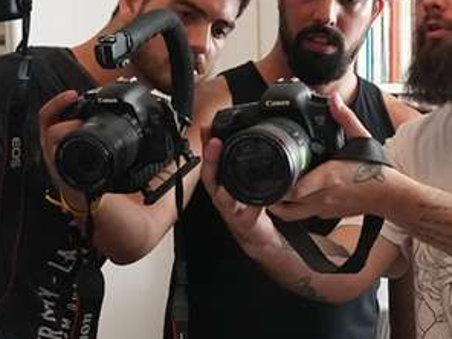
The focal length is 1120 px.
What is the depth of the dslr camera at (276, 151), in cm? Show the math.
Edge pixels: (217, 181), (335, 120)
Real span: about 13.4 cm
Apparent span = sqrt((335 - 217)^2 + (181 - 120)^2) = 133 px
Depth = focal length * real span / apparent span = 1120 * 13.4 / 133 = 112.8 cm
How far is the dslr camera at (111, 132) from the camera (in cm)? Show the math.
Edge pixels: (56, 147), (183, 147)
Real span: about 13.3 cm
Apparent span = 183 - 56 = 127 px
Depth = focal length * real span / apparent span = 1120 * 13.3 / 127 = 117.3 cm
